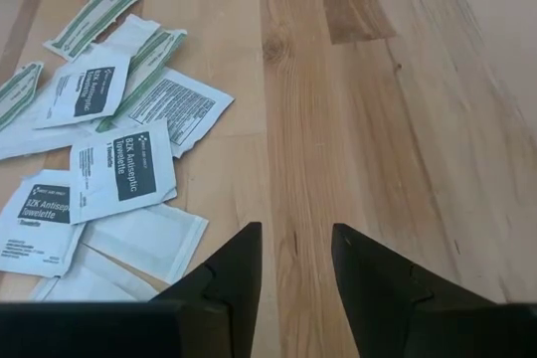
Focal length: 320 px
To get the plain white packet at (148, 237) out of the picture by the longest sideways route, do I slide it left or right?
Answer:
right
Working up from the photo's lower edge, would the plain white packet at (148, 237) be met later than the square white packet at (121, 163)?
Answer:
no
